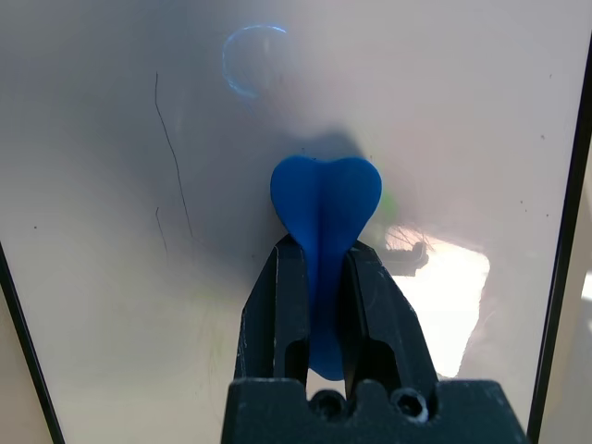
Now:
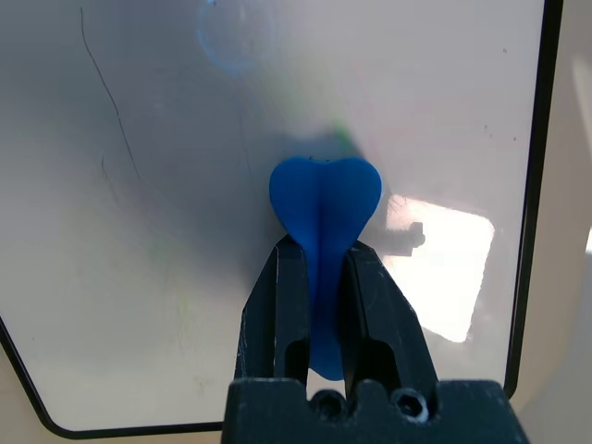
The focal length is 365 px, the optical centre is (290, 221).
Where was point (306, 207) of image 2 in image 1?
moved
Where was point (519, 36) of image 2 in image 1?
[563, 49]
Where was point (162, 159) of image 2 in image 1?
[208, 144]
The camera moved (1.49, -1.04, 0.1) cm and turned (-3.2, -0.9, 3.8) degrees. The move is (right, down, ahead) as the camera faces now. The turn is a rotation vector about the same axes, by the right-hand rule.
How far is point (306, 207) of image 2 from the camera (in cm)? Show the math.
In image 1: it moved, so can't triangulate
Depth ~ 10.6 cm
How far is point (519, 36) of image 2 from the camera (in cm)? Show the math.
In image 1: (563, 49)
Lens distortion: small
Without the rotation = (563, 49) rotated by (3.2, 0.9, -3.8) degrees = (567, 2)
Disparity in x = 567 - 519 = 48 px
Pixels from centre = 567 - 290 = 277 px
Depth = (focal length * move right - pixels from centre * move ahead) / disparity = (365 * 1.49 - 277 * 0.1) / 48 = (543.85 - 27.7) / 48 = 516.15 / 48 = 10.8 cm
